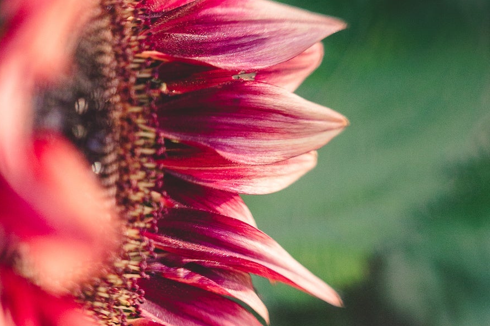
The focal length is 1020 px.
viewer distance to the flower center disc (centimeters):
16
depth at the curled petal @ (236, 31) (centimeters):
17
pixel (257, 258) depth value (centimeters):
17
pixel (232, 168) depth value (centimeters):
17
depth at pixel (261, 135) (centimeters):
17
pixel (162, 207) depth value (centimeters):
18
